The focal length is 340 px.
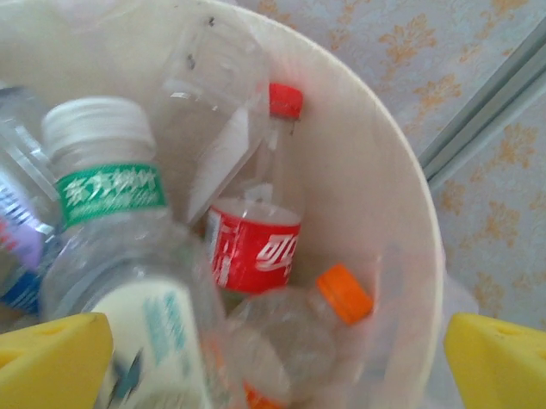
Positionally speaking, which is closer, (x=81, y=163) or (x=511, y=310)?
(x=81, y=163)

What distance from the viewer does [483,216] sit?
0.426 meters

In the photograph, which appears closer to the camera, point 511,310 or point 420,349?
point 420,349

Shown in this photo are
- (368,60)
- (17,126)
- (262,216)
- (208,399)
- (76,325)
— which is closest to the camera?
(76,325)

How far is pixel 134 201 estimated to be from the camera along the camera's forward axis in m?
0.127

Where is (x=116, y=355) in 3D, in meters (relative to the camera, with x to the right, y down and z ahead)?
(-0.048, 0.047, 0.104)

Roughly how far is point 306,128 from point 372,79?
0.664 feet

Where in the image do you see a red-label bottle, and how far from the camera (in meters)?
(255,248), 0.200 meters

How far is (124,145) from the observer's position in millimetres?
132

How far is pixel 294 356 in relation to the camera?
0.166 metres

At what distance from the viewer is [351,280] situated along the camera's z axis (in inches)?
6.83

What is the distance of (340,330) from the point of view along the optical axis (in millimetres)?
172

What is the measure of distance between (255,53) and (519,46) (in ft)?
1.018

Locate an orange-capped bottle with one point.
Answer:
[343,293]

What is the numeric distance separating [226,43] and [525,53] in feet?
1.063

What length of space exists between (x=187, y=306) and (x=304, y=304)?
0.079m

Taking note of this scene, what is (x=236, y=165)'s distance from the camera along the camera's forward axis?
0.642 feet

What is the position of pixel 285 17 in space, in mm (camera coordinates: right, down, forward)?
(11, -169, 302)

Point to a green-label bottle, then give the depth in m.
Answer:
(106, 183), 0.125 m

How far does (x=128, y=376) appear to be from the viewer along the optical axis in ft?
0.341
